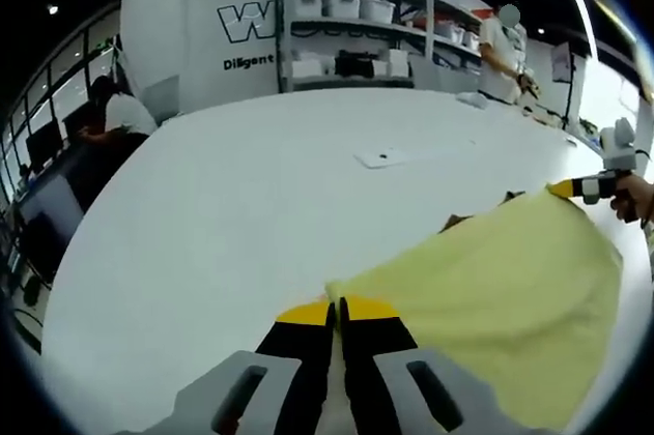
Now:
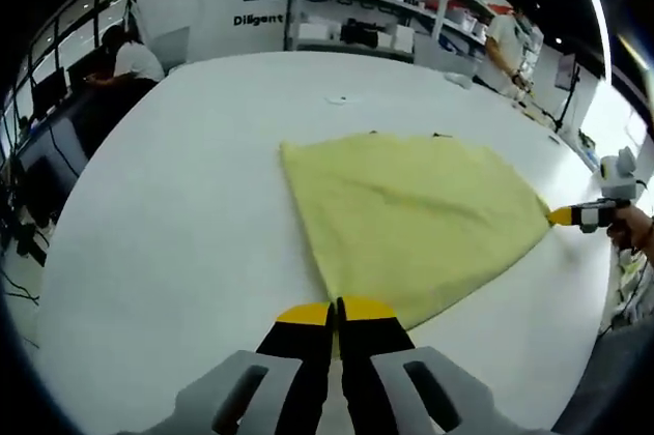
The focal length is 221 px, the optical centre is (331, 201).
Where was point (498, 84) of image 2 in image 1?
[502, 93]
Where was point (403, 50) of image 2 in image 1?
[400, 75]
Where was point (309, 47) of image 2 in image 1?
[305, 86]
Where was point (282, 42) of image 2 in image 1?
[276, 84]
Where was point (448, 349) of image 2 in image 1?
out of view
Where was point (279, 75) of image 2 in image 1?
[283, 126]
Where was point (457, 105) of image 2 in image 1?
[491, 133]
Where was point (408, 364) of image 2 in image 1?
on the gripper
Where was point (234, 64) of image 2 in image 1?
[226, 115]
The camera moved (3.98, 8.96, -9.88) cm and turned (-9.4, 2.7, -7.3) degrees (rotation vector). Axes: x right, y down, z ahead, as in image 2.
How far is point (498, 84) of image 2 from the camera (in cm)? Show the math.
Same point in image 1: (502, 93)
Lens distortion: too large to triangulate
Estimated depth ≈ 107.5 cm
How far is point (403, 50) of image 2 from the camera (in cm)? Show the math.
Same point in image 1: (400, 75)
Lens distortion: too large to triangulate
Estimated depth ≈ 184.5 cm
